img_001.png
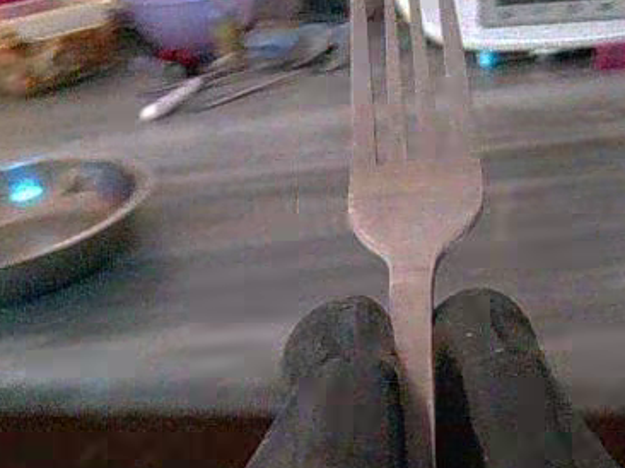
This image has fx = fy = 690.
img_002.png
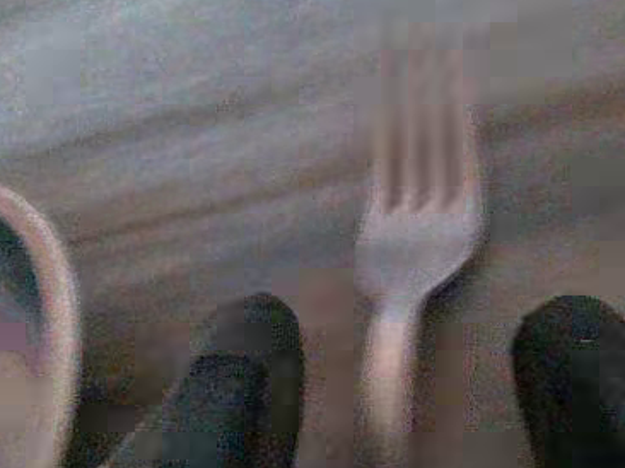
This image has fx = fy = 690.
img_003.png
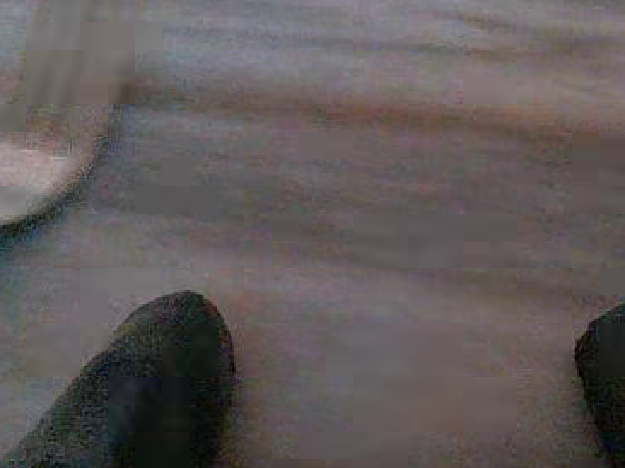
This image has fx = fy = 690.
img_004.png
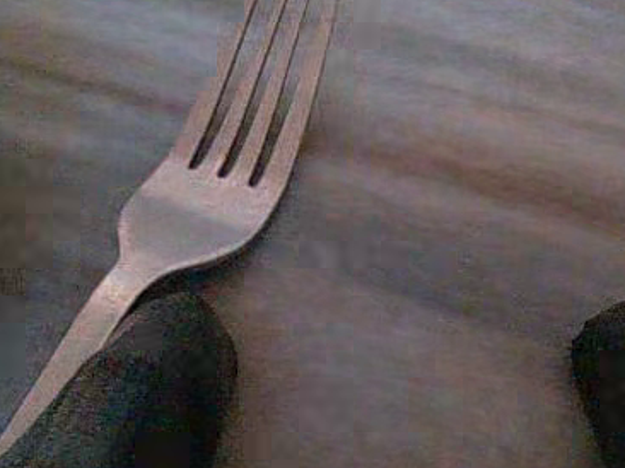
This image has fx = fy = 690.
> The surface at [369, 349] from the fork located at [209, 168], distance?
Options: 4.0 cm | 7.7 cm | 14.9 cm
4.0 cm
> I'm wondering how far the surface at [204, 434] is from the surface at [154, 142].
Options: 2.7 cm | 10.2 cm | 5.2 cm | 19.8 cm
5.2 cm
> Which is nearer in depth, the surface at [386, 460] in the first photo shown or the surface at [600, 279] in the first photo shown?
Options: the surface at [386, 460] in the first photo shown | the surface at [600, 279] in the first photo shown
the surface at [386, 460] in the first photo shown
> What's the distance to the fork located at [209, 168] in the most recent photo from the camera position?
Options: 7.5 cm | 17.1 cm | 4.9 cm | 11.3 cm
11.3 cm
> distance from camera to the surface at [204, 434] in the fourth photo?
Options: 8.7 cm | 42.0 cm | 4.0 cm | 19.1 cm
8.7 cm
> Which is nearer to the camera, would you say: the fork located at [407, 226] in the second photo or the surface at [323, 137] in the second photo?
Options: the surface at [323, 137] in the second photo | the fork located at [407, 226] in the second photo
the fork located at [407, 226] in the second photo
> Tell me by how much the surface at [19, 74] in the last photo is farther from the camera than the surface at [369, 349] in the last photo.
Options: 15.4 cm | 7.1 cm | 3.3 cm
3.3 cm
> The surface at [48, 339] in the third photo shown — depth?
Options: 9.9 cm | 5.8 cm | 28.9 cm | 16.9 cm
9.9 cm
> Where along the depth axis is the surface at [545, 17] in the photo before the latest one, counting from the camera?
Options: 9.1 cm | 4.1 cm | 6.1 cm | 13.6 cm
13.6 cm
